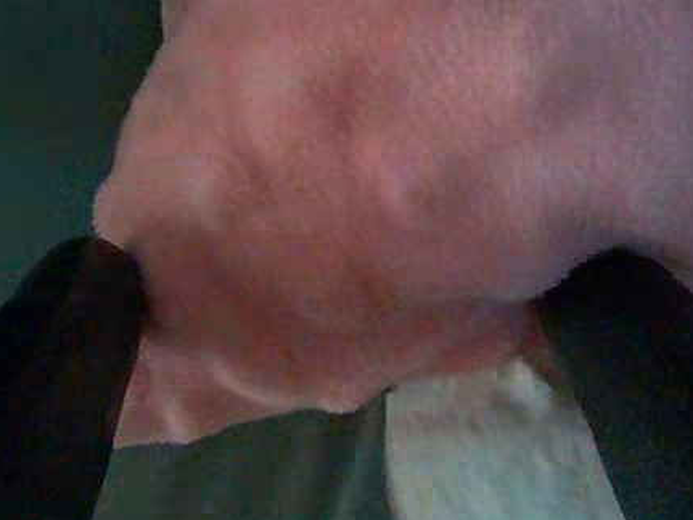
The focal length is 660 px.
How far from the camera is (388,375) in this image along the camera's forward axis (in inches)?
4.02

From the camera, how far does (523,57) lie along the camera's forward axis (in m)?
0.07

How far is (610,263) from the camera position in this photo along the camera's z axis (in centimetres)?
9.1

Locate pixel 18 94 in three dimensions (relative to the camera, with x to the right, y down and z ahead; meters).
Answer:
(-0.077, -0.039, 0.146)

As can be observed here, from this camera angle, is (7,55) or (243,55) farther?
(7,55)

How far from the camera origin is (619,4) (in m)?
0.07

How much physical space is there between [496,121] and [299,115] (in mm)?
24

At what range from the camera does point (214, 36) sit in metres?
0.09

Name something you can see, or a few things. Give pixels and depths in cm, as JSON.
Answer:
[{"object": "pillow", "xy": [431, 86], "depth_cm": 7.6}]

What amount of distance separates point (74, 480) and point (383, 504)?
0.09 meters

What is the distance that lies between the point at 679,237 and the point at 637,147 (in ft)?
0.05

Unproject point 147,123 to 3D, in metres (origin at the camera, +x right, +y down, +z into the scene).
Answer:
(-0.031, -0.021, 0.100)

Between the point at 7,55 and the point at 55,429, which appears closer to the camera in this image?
the point at 55,429

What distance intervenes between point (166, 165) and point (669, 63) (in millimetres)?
66

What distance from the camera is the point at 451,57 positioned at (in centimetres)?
7.5

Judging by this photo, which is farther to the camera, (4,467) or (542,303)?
(542,303)

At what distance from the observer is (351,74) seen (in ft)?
0.26

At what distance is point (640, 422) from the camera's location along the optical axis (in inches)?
3.12
